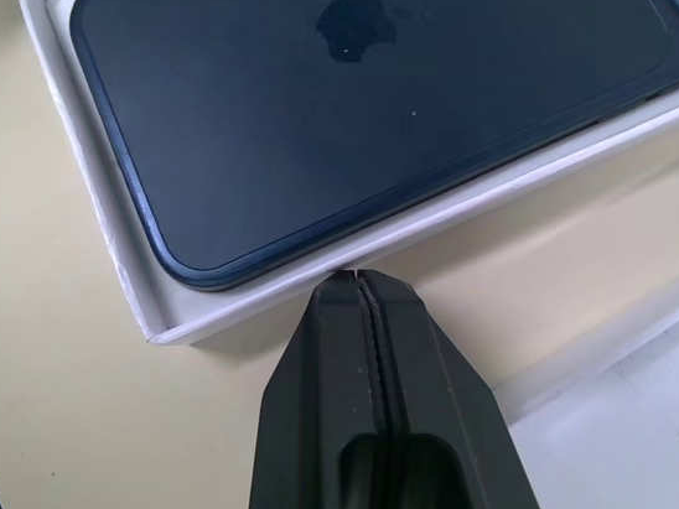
Operator: Work out how far the surface at (503, 316) is from the camera's viewpoint.
Options: 210 mm | 108 mm | 29 mm | 56 mm
Robot: 108 mm
Operator: When you look at this photo, can you tell me which of the two, the surface at (638, 117) or the surface at (359, 348), is positioned farther away from the camera that took it?
Options: the surface at (359, 348) | the surface at (638, 117)
Robot: the surface at (638, 117)
Operator: When you look at this picture and think about how far things are from the camera, which would you say is nearer, the surface at (336, 131) or the surface at (496, 450)?
Options: the surface at (336, 131) | the surface at (496, 450)
Robot: the surface at (496, 450)
Operator: Would you say the surface at (433, 373) lies more than 80 mm from where the camera is?
Options: Yes | No
Robot: No
